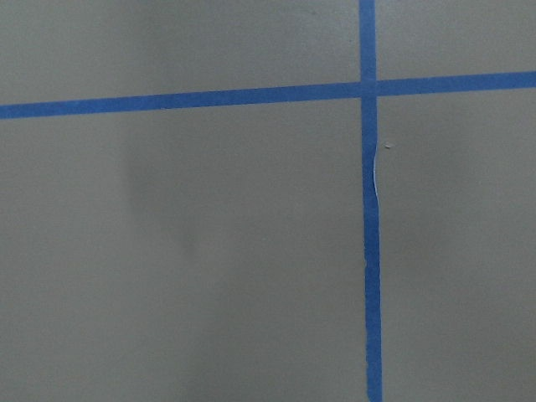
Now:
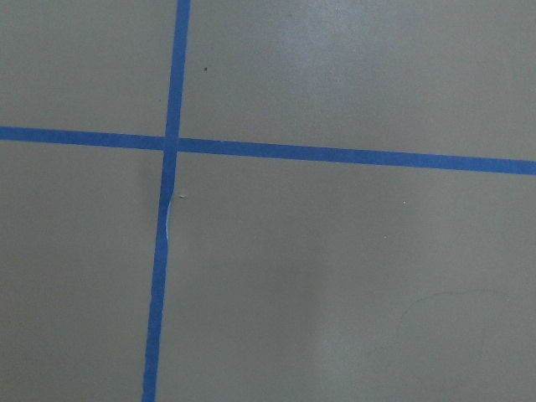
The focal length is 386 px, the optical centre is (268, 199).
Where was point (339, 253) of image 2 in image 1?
out of view
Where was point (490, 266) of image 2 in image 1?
out of view
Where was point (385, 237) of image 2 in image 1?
out of view
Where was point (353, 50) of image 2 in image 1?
out of view
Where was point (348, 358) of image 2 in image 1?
out of view
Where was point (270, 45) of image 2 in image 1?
out of view
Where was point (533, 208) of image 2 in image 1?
out of view
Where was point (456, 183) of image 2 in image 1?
out of view
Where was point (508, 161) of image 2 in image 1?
out of view
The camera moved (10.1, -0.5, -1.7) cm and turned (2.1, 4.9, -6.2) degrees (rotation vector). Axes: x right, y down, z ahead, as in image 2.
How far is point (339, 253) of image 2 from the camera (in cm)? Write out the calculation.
Match in image 1: out of view, so can't triangulate
Estimated depth ≈ 28.3 cm
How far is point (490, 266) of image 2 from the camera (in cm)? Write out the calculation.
Match in image 1: out of view, so can't triangulate
Estimated depth ≈ 28.1 cm
